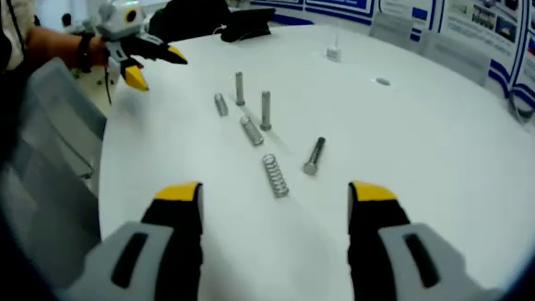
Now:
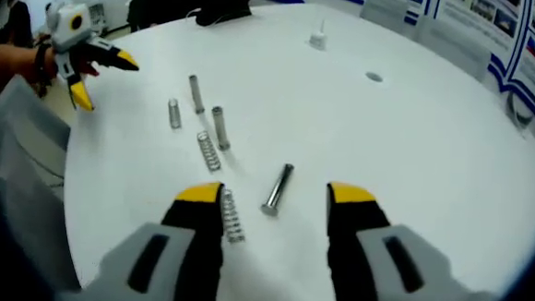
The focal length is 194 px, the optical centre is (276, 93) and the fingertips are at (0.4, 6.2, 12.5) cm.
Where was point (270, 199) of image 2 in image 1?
[312, 159]
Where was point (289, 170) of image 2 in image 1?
[322, 143]
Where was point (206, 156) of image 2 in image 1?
[250, 135]
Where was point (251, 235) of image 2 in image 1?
[294, 192]
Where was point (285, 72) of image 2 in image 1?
[308, 77]
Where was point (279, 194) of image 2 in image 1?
[316, 156]
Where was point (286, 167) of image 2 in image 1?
[320, 140]
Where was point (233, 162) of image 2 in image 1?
[275, 138]
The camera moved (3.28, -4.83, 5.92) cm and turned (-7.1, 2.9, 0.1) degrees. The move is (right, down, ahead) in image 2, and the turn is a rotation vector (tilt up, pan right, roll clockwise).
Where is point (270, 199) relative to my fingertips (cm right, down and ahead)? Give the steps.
Match in image 1: (312, 159)
Lens distortion: too large to triangulate
Depth by eye ≈ 15.7 cm
Right of the camera ≈ -0.5 cm
Down from the camera ≈ 9.6 cm
Offset = (right, down, depth) - fingertips = (-0.5, 9.6, 15.7) - (0.4, 6.2, 12.5) = (-0.9, 3.4, 3.2) cm
Would closing now pinch that exact spot? no
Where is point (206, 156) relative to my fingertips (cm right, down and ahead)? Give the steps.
Match in image 1: (250, 135)
Lens distortion: too large to triangulate
Depth by eye ≈ 20.2 cm
Right of the camera ≈ -7.9 cm
Down from the camera ≈ 7.1 cm
Offset = (right, down, depth) - fingertips = (-7.9, 7.1, 20.2) - (0.4, 6.2, 12.5) = (-8.3, 0.9, 7.7) cm
Would closing now pinch that exact spot? no
